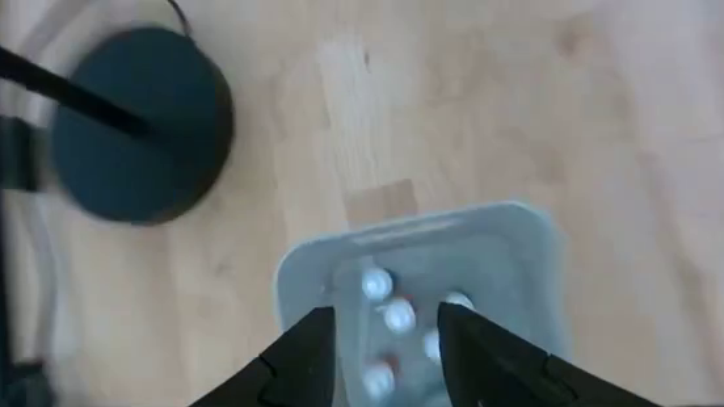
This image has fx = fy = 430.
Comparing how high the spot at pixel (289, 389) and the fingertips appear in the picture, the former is lower.
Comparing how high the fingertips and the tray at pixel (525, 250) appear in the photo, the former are lower.
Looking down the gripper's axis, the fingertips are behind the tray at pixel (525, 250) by 14.3 cm.
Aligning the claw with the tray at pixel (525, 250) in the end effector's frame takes 9.9 cm to the right and 3.8 cm down.
